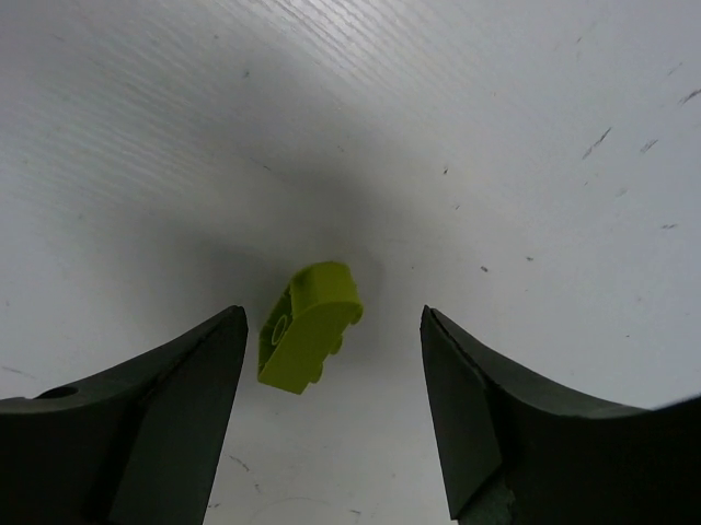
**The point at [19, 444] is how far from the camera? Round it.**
0.05 m

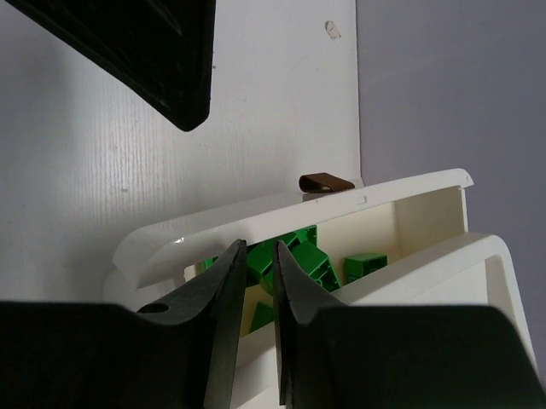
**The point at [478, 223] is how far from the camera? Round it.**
0.39 m

